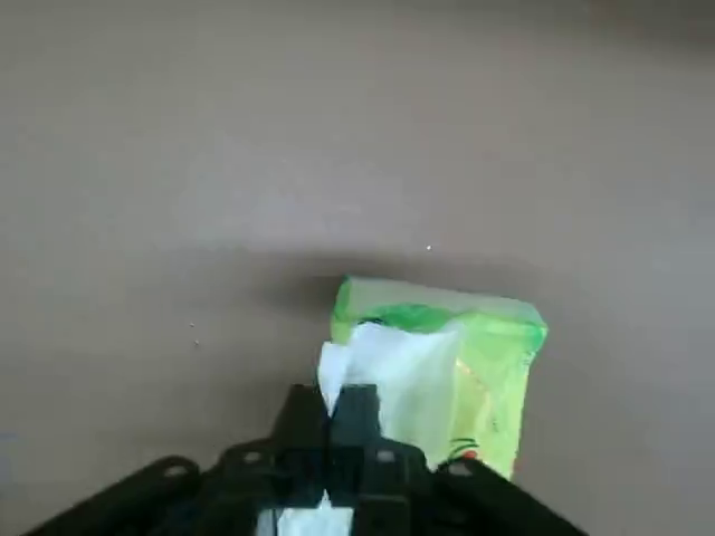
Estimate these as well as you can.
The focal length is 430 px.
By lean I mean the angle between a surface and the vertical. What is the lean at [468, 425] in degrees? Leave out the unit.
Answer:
81
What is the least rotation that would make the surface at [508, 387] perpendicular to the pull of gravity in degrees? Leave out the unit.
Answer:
33
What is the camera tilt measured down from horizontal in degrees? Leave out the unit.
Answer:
86
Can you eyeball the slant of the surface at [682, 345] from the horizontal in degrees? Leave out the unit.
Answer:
0
